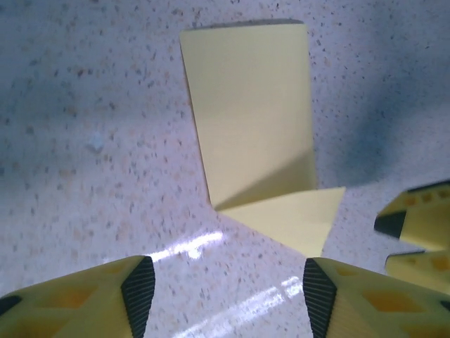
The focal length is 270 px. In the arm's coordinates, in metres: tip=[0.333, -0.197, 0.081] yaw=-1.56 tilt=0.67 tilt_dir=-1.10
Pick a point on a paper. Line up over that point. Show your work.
Paper: pixel (256, 127)
Spot straight below the gripper: (154, 210)
Gap right in the picture: about 0.071 m
Gap up in the picture: about 0.043 m
Picture right, in the arm's axes = (cos(yaw), sin(yaw)) = (cos(-1.56), sin(-1.56)) = (0.011, -1.000)
Picture up, in the arm's axes = (-sin(yaw), cos(yaw)) = (1.000, 0.011)
Move = gap right * picture right + gap up * picture up = 0.071 * (0.011, -1.000) + 0.043 * (1.000, 0.011) = (0.044, -0.071) m
Target = tip + move = (0.333, -0.197) + (0.044, -0.071) = (0.377, -0.268) m
Length of the move = sqrt(0.044^2 + (-0.071)^2) = 0.084 m
Lined up to begin with (within 0.02 m)? 0.084 >= 0.02, so no
